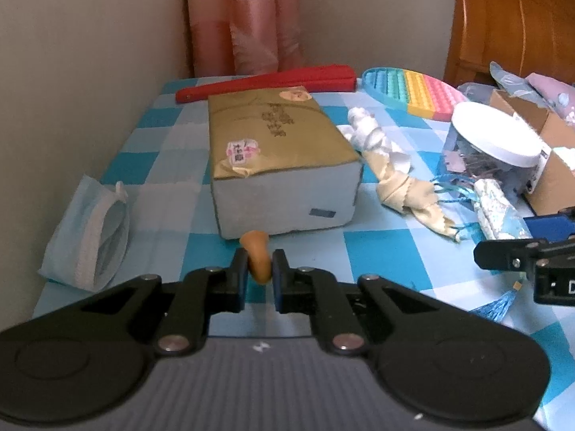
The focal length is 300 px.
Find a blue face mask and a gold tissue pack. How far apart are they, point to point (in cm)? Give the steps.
Blue face mask: pixel (93, 232), depth ≈ 16.7 cm
Gold tissue pack: pixel (276, 153), depth ≈ 17.7 cm
Difference in the image plane ≈ 12.7 cm
Depth difference = 17.7 - 16.7 = 1.0 cm
Straight-line distance = sqrt(difference in the image plane^2 + depth difference^2) = sqrt(12.7^2 + 1.0^2) = 12.7 cm
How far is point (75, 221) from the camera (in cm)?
17.3
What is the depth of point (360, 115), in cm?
27.0
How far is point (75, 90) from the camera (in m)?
0.212
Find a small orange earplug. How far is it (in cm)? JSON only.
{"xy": [257, 256], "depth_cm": 14.2}
